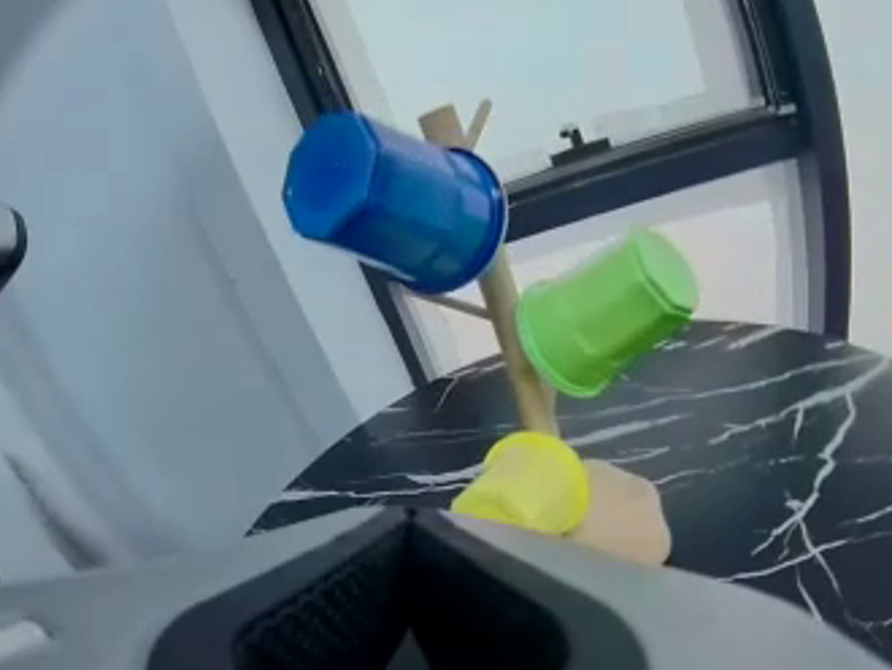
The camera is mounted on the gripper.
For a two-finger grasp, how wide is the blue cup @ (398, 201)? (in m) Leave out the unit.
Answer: 0.051
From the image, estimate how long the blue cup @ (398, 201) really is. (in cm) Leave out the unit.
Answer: 9.6
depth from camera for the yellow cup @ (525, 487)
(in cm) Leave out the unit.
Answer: 19.8
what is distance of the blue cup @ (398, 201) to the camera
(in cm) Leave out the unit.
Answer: 13.8
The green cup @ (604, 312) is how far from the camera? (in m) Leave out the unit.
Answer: 0.184
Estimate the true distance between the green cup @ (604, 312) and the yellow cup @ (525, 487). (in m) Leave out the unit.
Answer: 0.098
